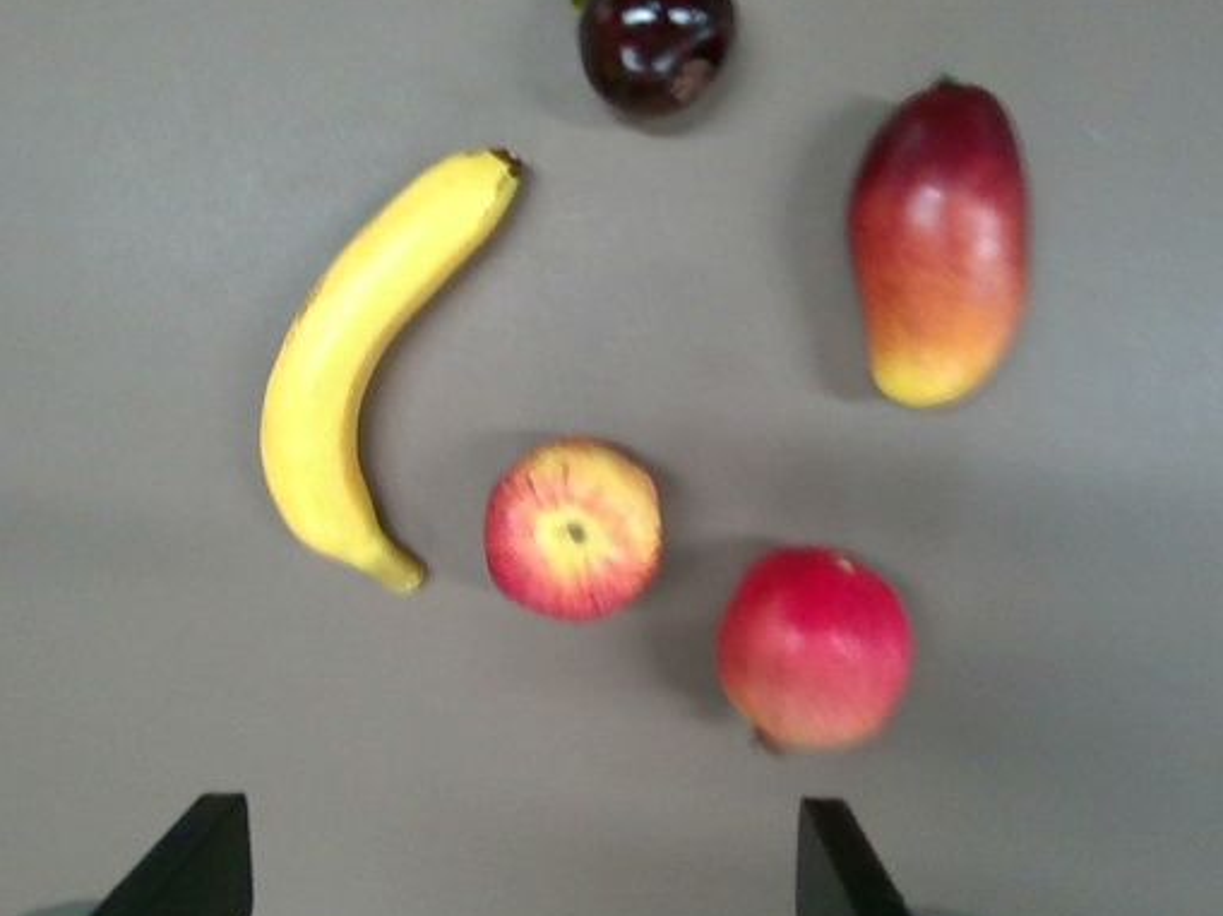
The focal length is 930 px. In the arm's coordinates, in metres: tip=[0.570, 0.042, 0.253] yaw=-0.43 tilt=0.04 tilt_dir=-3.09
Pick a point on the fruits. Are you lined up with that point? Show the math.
Fruits: at (573, 534)
Going straight down, the gripper lands at: (576, 599)
Gap right in the image ~ 0.000 m
Gap up in the image ~ 0.026 m
Image right, in the arm's axes = (cos(yaw), sin(yaw)) = (cos(-0.43), sin(-0.43)) = (0.909, -0.417)
Image up, in the arm's axes = (-sin(yaw), cos(yaw)) = (0.417, 0.909)
Move = gap right * image right + gap up * image up = 0.000 * (0.909, -0.417) + 0.026 * (0.417, 0.909) = (0.011, 0.024) m
New position = tip + move = (0.570, 0.042) + (0.011, 0.024) = (0.581, 0.066) m
Distance to move = sqrt(0.011**2 + 0.024**2) = 0.026 m
Lined up (within 0.02 m)? 0.026 >= 0.02, so no
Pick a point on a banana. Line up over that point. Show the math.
Banana: at (364, 369)
Going straight down, the gripper lands at: (576, 599)
Gap right in the image ~ -0.087 m
Gap up in the image ~ 0.091 m
Image right, in the arm's axes = (cos(yaw), sin(yaw)) = (cos(-0.43), sin(-0.43)) = (0.909, -0.417)
Image up, in the arm's axes = (-sin(yaw), cos(yaw)) = (0.417, 0.909)
Move = gap right * image right + gap up * image up = -0.087 * (0.909, -0.417) + 0.091 * (0.417, 0.909) = (-0.041, 0.119) m
New position = tip + move = (0.570, 0.042) + (-0.041, 0.119) = (0.529, 0.161) m
Distance to move = sqrt((-0.041)**2 + 0.119**2) = 0.126 m
Lined up before moving (within 0.02 m)? 0.126 >= 0.02, so no
